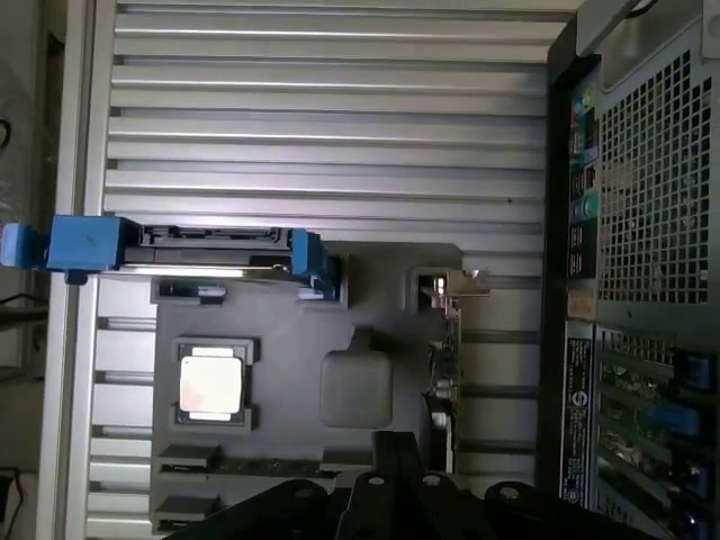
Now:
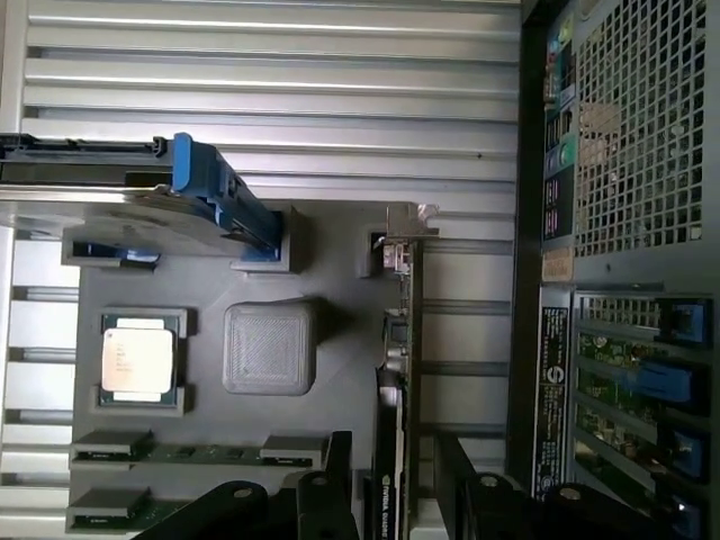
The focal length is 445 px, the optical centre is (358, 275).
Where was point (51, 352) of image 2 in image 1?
[129, 375]
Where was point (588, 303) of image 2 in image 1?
[610, 336]
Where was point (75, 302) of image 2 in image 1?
[152, 331]
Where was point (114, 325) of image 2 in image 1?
[189, 354]
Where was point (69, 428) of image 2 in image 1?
[147, 442]
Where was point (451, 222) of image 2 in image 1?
[485, 260]
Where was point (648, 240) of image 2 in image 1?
[663, 296]
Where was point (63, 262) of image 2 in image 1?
[152, 301]
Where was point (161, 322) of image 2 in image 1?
[230, 351]
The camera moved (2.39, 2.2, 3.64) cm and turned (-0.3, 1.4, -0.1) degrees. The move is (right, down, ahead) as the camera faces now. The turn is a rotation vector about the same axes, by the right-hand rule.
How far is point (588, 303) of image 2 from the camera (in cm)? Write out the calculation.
Same point in image 1: (610, 336)
Lens distortion: small
Without the rotation = (610, 336) rotated by (0.3, -1.4, 0.1) degrees = (596, 333)
Parallax in y = 333 − 303 = 30 px
Pixels from centre = 333 − 275 = 58 px
Depth = (focal length × move down − pixels from centre × move ahead) ÷ parallax = (445 × 2.2 − 58 × 3.64) ÷ 30 = (979 − 211.12) ÷ 30 = 767.88 ÷ 30 = 25.6 cm
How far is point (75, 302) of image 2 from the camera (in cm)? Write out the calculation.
Same point in image 1: (152, 331)
Lens distortion: small
Without the rotation = (152, 331) rotated by (0.3, -1.4, 0.1) degrees = (139, 329)
Parallax in x = 139 − 75 = 64 px
Pixels from centre = 139 − 358 = -219 px
Depth = (focal length × move right − pixels from centre × move ahead) ÷ parallax = (445 × 2.39 − (-219) × 3.64) ÷ 64 = (1063.55 − (-797.16)) ÷ 64 = 1860.71 ÷ 64 = 29.1 cm
